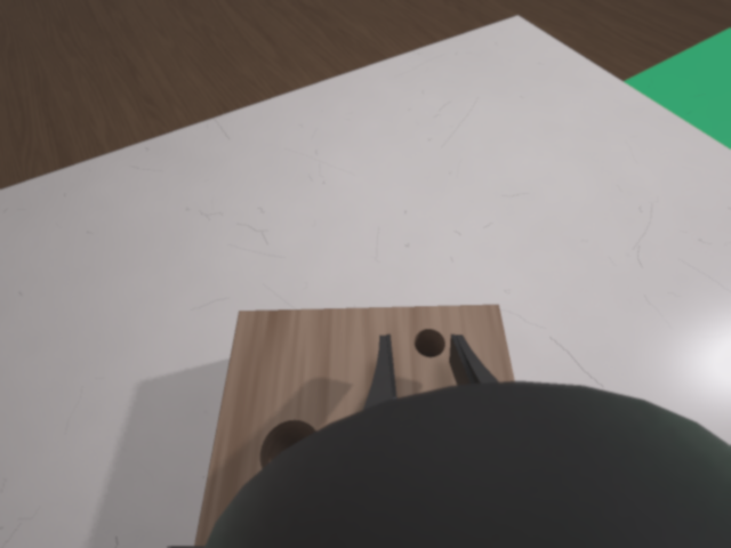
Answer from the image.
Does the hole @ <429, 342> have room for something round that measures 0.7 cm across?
yes
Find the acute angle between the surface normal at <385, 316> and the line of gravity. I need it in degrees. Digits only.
0
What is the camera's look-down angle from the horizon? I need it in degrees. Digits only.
57
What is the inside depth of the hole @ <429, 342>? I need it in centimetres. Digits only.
2.0
